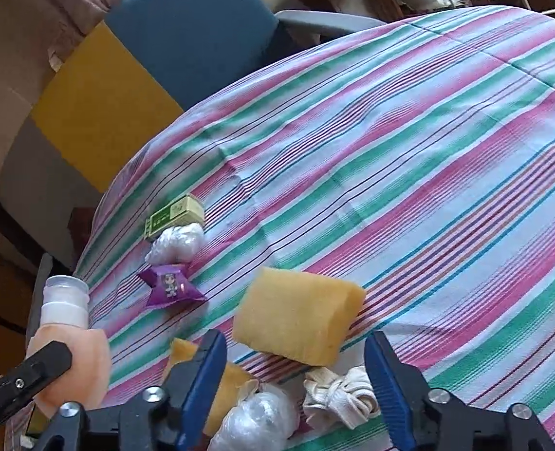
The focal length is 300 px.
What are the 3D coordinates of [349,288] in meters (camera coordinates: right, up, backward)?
(0.042, -0.037, -0.170)

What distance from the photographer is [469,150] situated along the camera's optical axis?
19.9 centimetres

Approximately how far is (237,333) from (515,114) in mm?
292

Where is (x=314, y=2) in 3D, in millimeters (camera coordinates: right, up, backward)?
(124, 847, -892)

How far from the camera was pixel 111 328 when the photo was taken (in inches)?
12.81

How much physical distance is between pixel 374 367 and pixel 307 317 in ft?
0.231

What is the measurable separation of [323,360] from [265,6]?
891 millimetres

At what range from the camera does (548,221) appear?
5.42 inches

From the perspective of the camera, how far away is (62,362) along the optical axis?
0.127m

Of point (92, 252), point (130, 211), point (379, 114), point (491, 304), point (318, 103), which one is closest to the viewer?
point (491, 304)

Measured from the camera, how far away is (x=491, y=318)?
134mm

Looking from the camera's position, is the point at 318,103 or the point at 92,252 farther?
the point at 92,252

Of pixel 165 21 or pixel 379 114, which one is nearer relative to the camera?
pixel 379 114

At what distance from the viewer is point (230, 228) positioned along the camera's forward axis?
0.981 feet

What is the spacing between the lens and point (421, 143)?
23.0 centimetres

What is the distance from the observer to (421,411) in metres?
0.064

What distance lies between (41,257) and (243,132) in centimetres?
111.5

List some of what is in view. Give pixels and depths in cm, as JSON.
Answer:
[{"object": "purple packet", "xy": [172, 287], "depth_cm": 25.4}]
